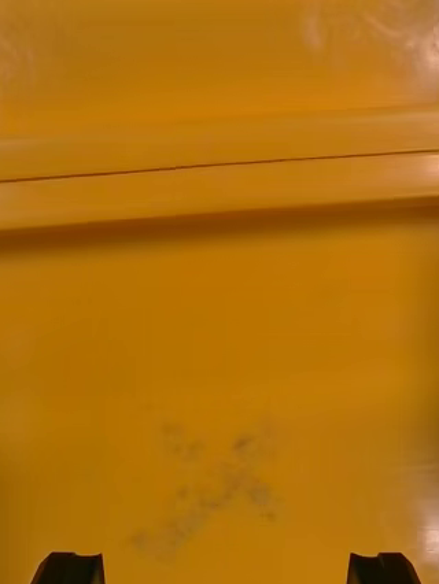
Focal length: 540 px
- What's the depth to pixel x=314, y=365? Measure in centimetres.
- It's 26.0 centimetres away.
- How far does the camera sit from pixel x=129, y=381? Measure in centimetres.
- It's about 25.7 centimetres away.
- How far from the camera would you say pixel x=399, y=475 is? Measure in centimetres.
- Roughly 27.1 centimetres from the viewpoint.
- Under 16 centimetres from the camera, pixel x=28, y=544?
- No.
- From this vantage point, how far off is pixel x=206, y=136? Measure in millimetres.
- Close to 179 millimetres.
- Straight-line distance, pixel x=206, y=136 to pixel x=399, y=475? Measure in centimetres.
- They're about 19.7 centimetres apart.
